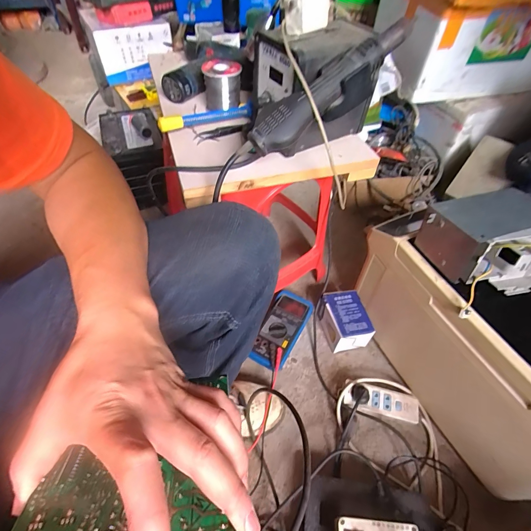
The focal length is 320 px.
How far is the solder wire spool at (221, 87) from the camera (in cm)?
52.6
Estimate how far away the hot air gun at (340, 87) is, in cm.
37.3
